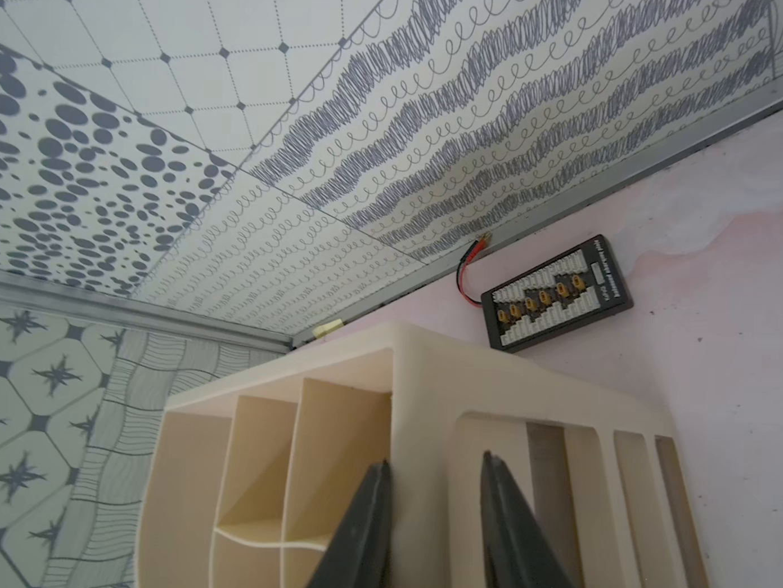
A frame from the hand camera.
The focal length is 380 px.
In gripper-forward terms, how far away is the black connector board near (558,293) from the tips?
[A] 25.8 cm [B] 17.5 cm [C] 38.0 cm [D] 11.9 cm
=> [A]
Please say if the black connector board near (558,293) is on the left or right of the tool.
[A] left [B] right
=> [B]
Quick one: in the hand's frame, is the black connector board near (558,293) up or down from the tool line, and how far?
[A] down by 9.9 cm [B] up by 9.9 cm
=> [A]
